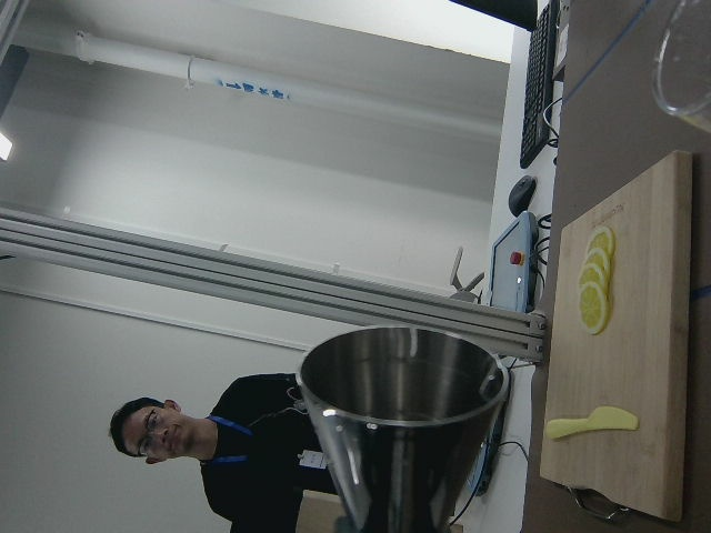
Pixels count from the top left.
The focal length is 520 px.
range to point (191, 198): 2.773 metres
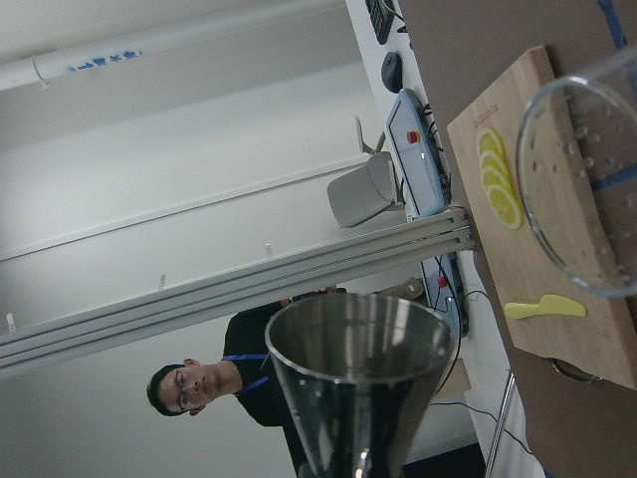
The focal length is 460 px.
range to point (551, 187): 0.147 metres
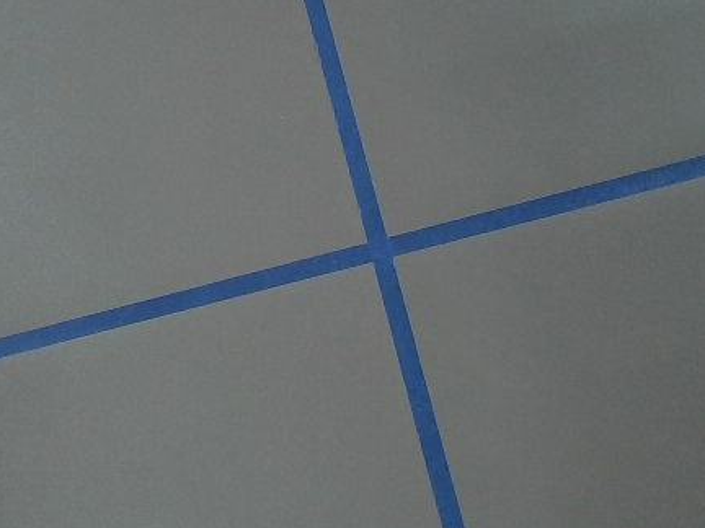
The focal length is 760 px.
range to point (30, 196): 0.394 metres
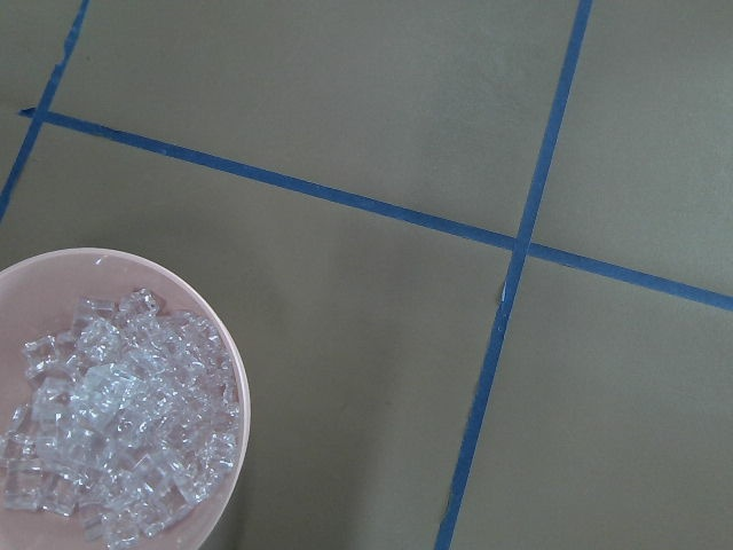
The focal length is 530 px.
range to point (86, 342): 0.359 metres
